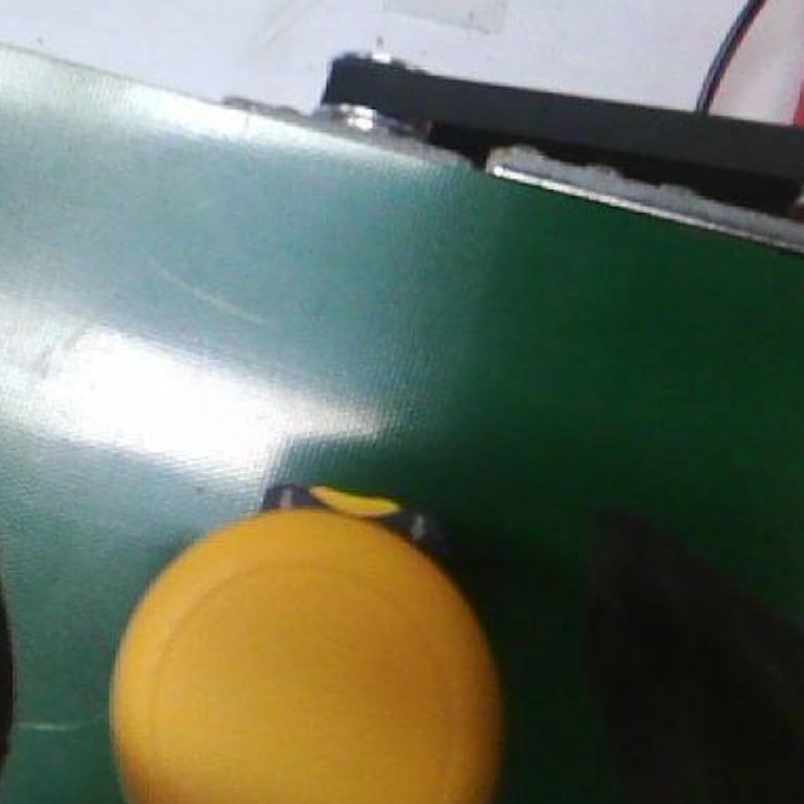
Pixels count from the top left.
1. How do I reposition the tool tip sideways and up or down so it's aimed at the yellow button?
0.1cm to the left / 0.3cm down.
